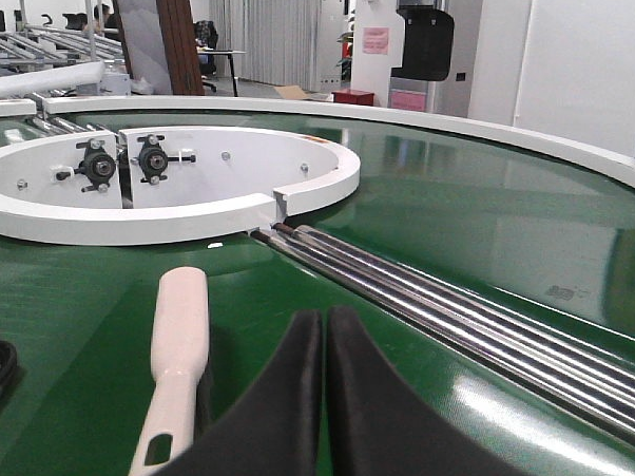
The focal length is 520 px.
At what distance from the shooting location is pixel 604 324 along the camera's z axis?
501 mm

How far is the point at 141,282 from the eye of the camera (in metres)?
0.546

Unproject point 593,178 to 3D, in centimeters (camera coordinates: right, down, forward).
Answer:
(53.2, -11.5, 100.9)

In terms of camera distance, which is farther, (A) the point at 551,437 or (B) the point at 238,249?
(B) the point at 238,249

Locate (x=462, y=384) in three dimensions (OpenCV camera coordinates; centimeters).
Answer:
(11.1, 11.3, 40.8)

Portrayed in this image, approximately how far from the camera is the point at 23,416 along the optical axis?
1.191 feet

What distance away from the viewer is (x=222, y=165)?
1.162 metres

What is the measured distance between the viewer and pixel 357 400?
0.080 meters

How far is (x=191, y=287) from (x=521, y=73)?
353.5cm

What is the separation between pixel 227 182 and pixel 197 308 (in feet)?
2.637

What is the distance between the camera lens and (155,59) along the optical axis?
208.8 centimetres

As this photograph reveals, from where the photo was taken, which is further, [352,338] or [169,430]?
[169,430]

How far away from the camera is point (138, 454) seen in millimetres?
224

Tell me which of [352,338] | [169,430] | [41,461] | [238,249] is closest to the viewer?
[352,338]

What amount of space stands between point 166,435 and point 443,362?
0.260 metres

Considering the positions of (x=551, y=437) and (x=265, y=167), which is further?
(x=265, y=167)

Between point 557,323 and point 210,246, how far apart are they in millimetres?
390

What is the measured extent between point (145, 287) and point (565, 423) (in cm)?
39.4

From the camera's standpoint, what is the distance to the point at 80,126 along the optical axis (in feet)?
4.409

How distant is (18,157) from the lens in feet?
2.908

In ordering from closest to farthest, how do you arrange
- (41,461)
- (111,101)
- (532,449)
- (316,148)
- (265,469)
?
(265,469) < (41,461) < (532,449) < (316,148) < (111,101)

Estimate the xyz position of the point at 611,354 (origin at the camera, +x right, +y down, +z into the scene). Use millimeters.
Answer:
(251, 99, 454)

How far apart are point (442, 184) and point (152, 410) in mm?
770
